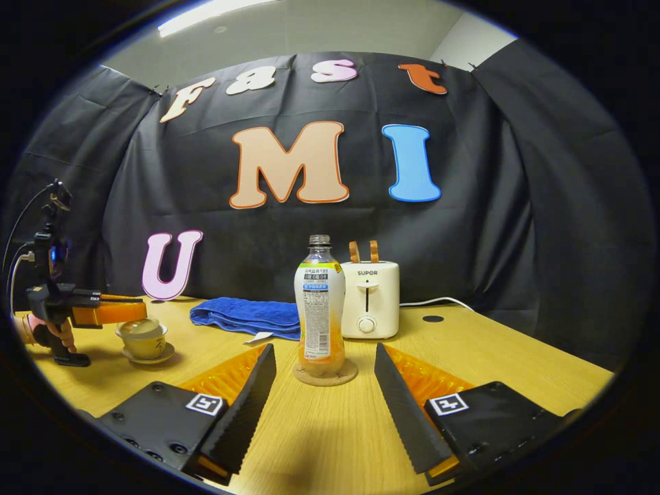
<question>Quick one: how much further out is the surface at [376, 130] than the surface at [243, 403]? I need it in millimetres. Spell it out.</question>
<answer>five hundred fifty-two millimetres</answer>
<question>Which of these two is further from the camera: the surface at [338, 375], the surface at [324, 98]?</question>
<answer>the surface at [324, 98]</answer>
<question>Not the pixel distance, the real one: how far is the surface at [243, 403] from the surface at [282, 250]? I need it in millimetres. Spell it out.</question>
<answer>six hundred fifteen millimetres</answer>
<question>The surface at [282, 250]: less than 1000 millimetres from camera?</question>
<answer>yes</answer>
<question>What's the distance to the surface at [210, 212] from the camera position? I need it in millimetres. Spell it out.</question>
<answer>six hundred eighty-nine millimetres</answer>
